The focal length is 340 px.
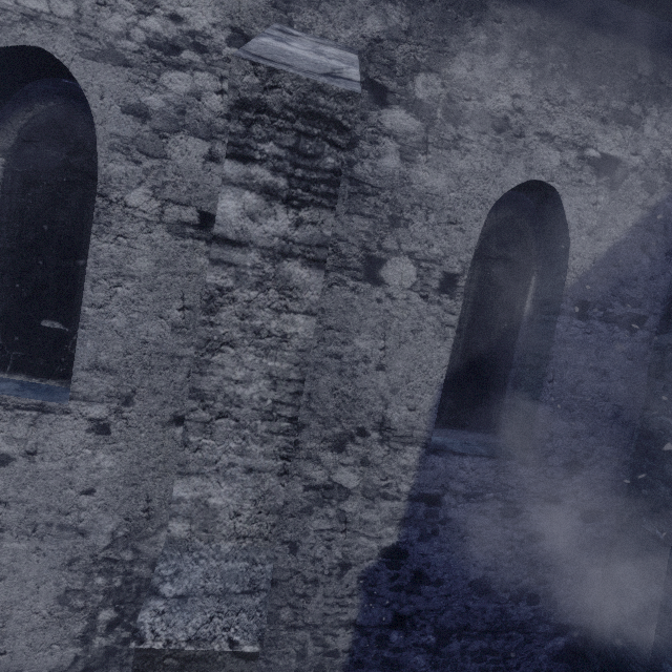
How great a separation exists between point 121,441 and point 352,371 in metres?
2.07

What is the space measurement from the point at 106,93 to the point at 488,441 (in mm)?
4775

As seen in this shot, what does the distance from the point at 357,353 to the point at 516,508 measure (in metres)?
2.34

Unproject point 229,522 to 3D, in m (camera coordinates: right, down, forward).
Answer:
(-0.60, 1.05, 1.90)

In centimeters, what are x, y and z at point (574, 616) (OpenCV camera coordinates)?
(262, 308, 368)

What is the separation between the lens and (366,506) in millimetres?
3223

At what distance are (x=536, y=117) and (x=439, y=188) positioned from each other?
1149mm

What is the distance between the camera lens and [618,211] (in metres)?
3.32

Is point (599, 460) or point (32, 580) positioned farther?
point (599, 460)

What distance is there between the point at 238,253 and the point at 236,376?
67 cm

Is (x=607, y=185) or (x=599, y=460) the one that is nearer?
(x=607, y=185)

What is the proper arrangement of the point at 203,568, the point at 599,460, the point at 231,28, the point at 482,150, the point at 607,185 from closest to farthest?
the point at 203,568, the point at 231,28, the point at 482,150, the point at 607,185, the point at 599,460

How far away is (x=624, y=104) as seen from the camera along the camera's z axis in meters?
3.23

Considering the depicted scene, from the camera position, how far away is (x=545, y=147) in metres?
3.15

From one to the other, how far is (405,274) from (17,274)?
3465mm

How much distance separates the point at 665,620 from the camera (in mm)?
3070

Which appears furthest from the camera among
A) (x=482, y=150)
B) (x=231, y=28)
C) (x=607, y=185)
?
(x=607, y=185)

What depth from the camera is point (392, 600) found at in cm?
335

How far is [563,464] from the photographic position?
349 centimetres

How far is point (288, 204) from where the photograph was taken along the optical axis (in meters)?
1.86

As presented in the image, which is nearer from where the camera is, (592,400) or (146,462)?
(146,462)

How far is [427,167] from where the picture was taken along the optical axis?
302 cm

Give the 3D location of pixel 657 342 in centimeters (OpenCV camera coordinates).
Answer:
(333, 7, 348)
